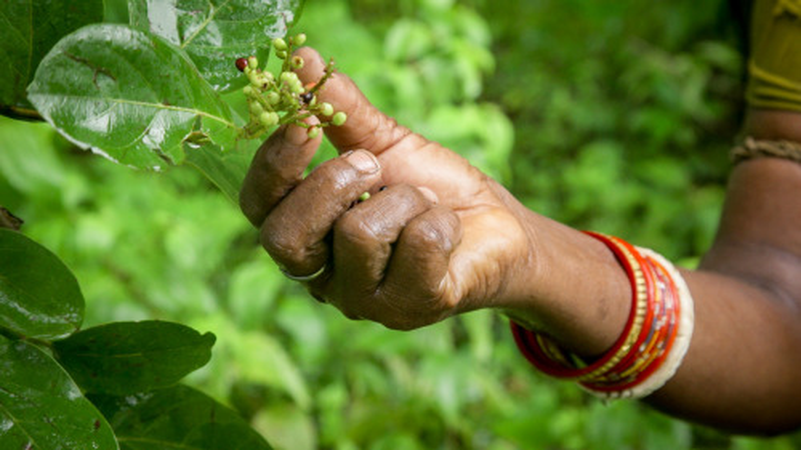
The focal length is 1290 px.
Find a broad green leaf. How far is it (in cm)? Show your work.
Pixel: (128, 96)
Edges: (39, 68), (234, 130)
Apparent size = √((234 − 39)² + (130 − 68)²) = 205 px
Physical size ≈ 7.5 cm
Depth = focal length × physical size / apparent size = 1290 × 7.5 / 205 = 47.2 cm
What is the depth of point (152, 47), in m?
0.472
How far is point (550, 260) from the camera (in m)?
0.690
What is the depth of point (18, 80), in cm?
48.9
